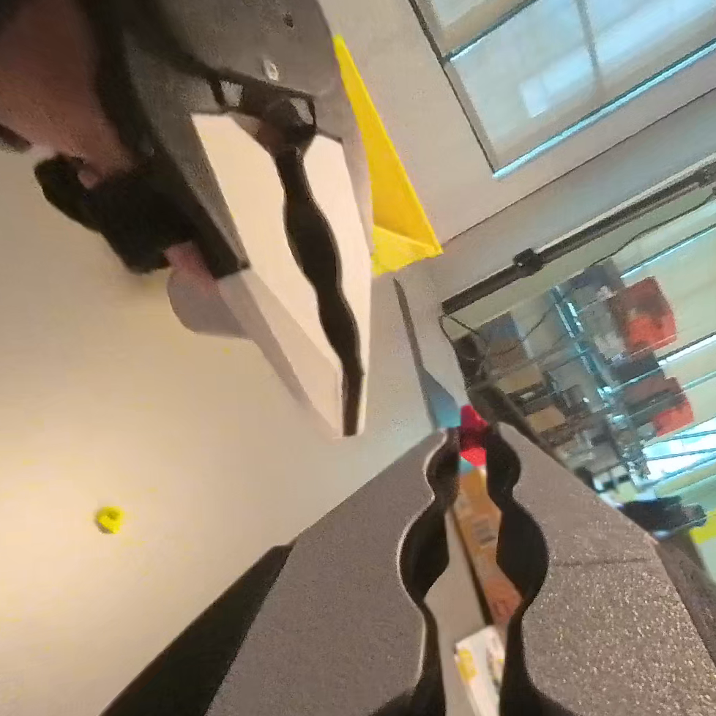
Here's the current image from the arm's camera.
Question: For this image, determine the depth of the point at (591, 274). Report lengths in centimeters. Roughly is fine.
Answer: 385 cm

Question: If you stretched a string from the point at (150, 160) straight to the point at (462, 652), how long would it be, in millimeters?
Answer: 416 mm

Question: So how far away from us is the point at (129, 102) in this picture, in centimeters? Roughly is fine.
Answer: 18 cm

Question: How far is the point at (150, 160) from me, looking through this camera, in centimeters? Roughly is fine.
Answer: 18 cm

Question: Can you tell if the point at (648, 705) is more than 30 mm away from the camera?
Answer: yes

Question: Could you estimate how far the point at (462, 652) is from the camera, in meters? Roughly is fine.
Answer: 0.45 m

